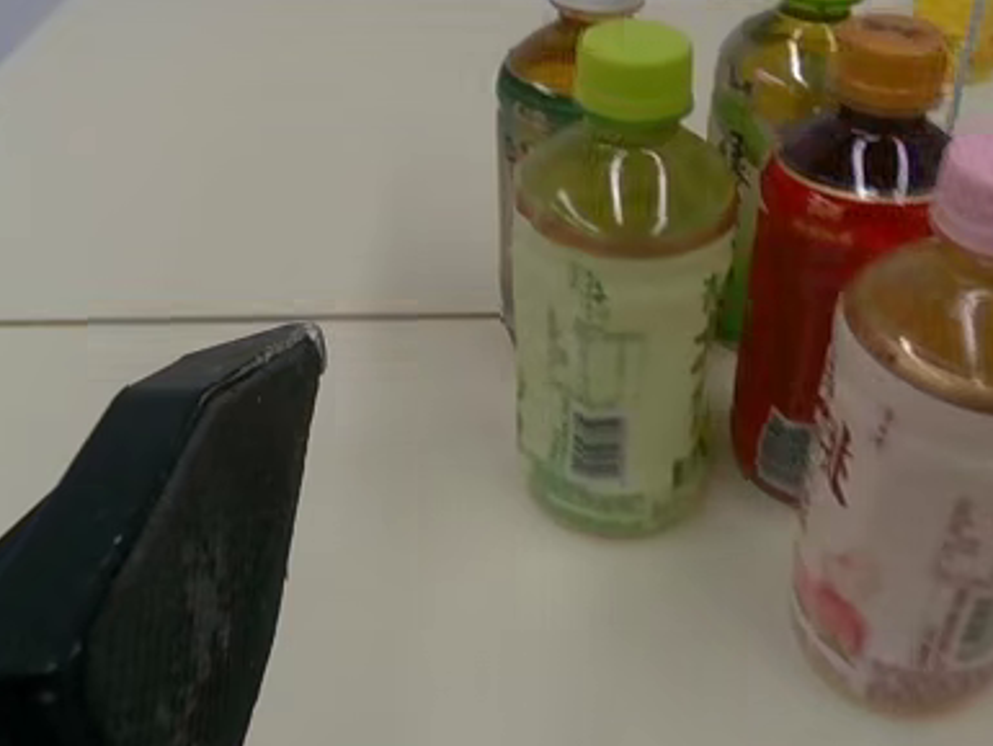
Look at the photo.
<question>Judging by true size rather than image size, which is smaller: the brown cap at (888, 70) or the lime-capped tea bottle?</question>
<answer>The brown cap.</answer>
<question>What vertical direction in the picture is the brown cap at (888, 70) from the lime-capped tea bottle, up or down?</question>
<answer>Up.</answer>
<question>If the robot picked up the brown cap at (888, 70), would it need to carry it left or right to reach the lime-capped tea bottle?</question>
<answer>Left.</answer>
